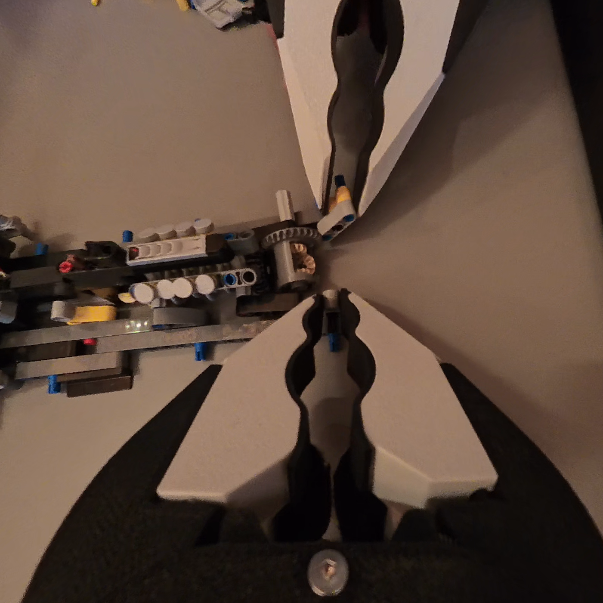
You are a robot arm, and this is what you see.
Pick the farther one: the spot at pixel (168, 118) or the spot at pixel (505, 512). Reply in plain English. The spot at pixel (168, 118) is farther.
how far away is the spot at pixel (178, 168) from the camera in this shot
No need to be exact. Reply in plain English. Maybe 9 inches.
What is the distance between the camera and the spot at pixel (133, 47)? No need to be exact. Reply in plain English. 11 inches from the camera.
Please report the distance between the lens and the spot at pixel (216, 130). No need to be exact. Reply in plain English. About 9 inches from the camera.
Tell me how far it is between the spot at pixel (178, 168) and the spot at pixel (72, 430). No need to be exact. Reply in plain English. 6 inches or so.
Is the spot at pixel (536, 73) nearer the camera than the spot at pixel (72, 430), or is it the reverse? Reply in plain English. The spot at pixel (72, 430) is nearer.
